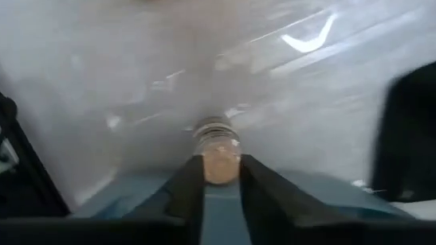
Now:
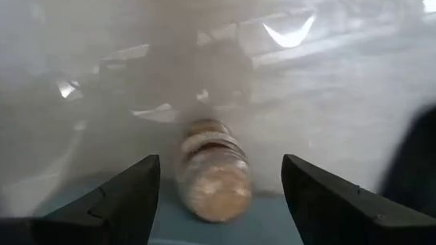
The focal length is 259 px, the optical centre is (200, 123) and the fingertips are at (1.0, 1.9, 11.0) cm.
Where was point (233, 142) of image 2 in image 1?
[229, 129]
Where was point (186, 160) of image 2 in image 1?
[196, 143]
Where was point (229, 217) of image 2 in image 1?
[228, 180]
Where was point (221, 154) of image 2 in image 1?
[218, 136]
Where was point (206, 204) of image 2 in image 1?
[210, 172]
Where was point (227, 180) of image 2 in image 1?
[223, 152]
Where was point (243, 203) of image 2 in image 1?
[236, 168]
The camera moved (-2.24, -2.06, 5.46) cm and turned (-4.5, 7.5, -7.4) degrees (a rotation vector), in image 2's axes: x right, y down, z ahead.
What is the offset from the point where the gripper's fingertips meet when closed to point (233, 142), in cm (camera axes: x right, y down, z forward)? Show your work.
Match in image 1: (229, 129)
Lens distortion: small
With the camera's turn undone = (229, 129) rotated by (4.5, -7.5, 7.4) degrees = (195, 110)
Shift in x = 195 − 233 = -38 px
Pixels from centre = 195 − 200 = -5 px
Depth = (focal length × move right − pixels from centre × move ahead) / shift = (259 × (-2.24) − (-5) × 5.46) / (-38) = (-580.16 − (-27.3)) / (-38) = -552.86 / (-38) = 14.5 cm
Right of the camera = (x − centre x) × depth / focal length = (233 − 200) × 14.5 / 259 = 1.8 cm
Down from the camera = (y − centre y) × depth / focal length = (142 − 123) × 14.5 / 259 = 1.1 cm
Offset = (right, down, depth) − fingertips = (1.8, 1.1, 14.5) − (1.0, 1.9, 11.0) = (0.8, -0.8, 3.5) cm
If I closed now, would that point be between the fingertips? no
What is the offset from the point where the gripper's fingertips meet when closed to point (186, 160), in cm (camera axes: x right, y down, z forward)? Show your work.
Match in image 1: (196, 143)
Lens distortion: small
With the camera's turn undone = (196, 143) rotated by (4.5, -7.5, 7.4) degrees = (161, 120)
Shift in y = 120 − 160 = -40 px
Pixels from centre = 120 − 123 = -3 px
Depth = (focal length × move down − pixels from centre × move ahead) / shift = (259 × (-2.06) − (-3) × 5.46) / (-40) = (-533.54 − (-16.38)) / (-40) = -517.16 / (-40) = 12.9 cm
Right of the camera = (x − centre x) × depth / focal length = (186 − 200) × 12.9 / 259 = -0.7 cm
Down from the camera = (y − centre y) × depth / focal length = (160 − 123) × 12.9 / 259 = 1.8 cm
Offset = (right, down, depth) − fingertips = (-0.7, 1.8, 12.9) − (1.0, 1.9, 11.0) = (-1.7, -0.1, 1.9) cm
If I closed now, would that point be between the fingertips? no
